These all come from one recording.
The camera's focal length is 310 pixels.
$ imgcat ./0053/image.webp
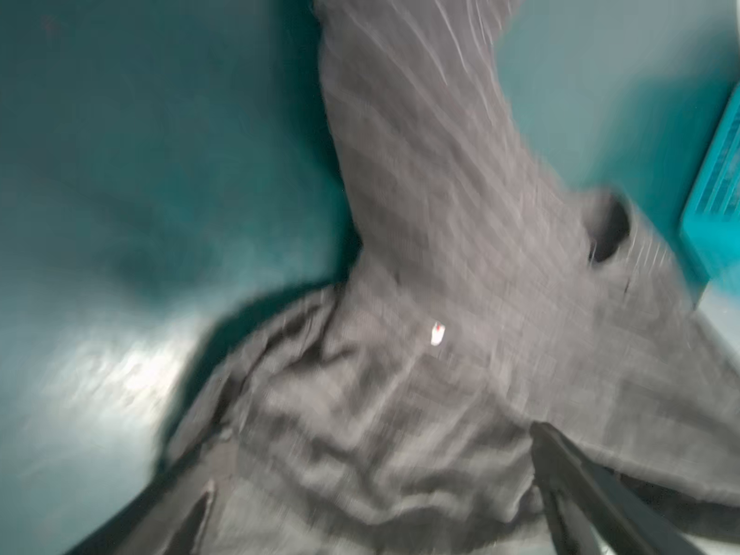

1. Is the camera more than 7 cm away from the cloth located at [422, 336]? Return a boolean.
true
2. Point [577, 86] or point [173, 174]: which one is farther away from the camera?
Probably point [577, 86].
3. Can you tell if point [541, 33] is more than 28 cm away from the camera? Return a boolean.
false
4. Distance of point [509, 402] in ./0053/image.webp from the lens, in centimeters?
It's 23.2 cm away.
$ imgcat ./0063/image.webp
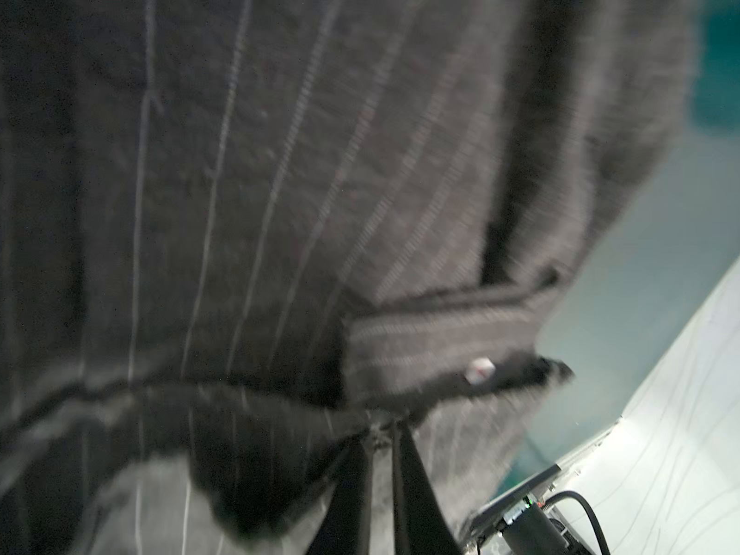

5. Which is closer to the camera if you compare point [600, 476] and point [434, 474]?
Pretty sure it's point [434, 474].
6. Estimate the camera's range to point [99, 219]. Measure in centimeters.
The depth is 5.9 cm.
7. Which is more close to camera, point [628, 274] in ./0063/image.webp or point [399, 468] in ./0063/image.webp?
The nearer one is point [399, 468] in ./0063/image.webp.
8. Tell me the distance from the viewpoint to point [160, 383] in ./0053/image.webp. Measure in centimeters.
13.4 cm from the camera.
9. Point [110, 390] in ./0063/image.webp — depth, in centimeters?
About 7.3 cm from the camera.
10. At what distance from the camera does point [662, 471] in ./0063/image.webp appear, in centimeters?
The camera is 50.2 cm from point [662, 471] in ./0063/image.webp.
